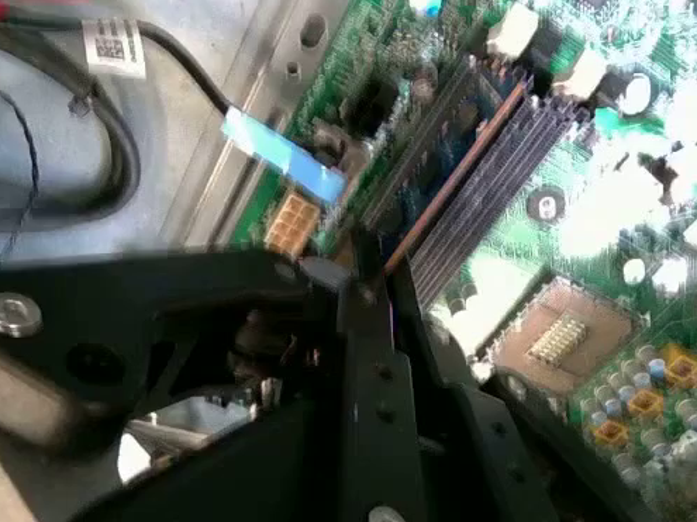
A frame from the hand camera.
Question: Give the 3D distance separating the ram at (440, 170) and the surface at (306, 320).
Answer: 7.3 cm.

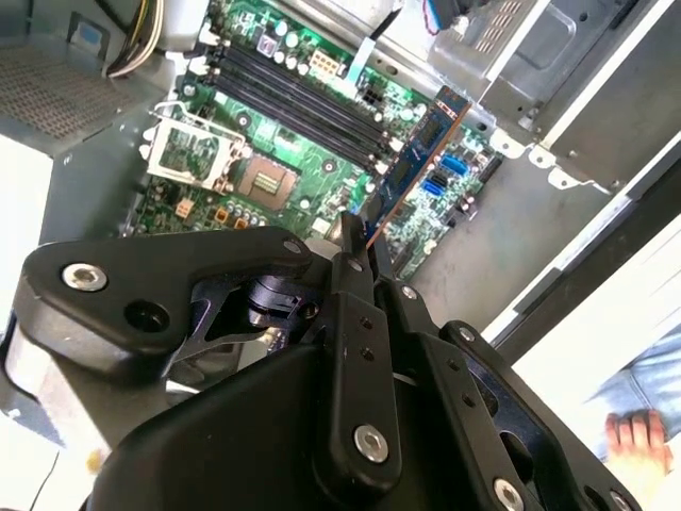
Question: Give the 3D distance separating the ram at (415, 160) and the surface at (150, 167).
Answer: 24.8 cm.

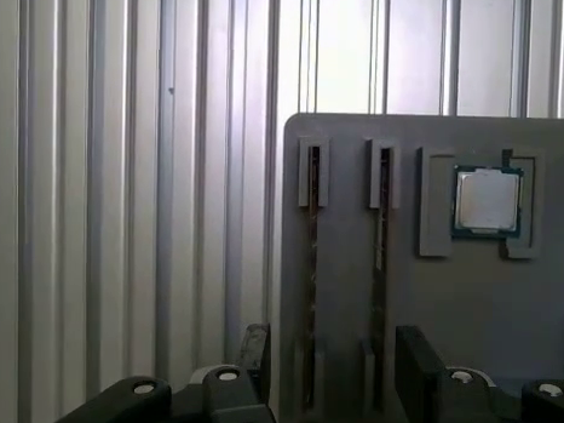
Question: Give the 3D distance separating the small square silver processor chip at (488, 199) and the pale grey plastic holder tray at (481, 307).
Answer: 6.1 cm.

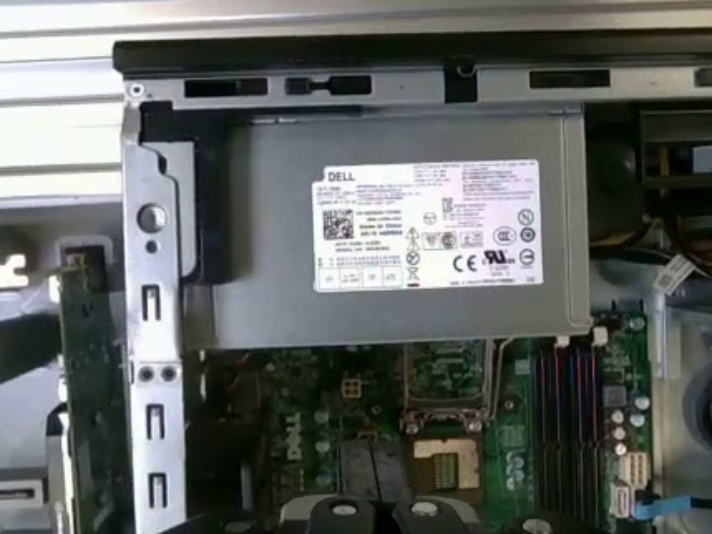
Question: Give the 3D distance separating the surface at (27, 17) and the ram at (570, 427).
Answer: 38.6 cm.

